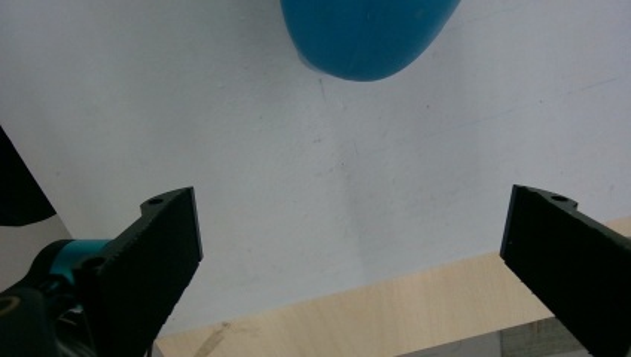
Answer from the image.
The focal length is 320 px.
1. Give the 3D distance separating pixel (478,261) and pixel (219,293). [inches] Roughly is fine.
10 inches
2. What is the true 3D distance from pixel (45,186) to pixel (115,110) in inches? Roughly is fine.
4 inches
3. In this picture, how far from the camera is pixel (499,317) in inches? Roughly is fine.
13 inches
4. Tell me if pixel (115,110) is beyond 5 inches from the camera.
yes
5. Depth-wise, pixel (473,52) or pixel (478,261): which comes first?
pixel (473,52)
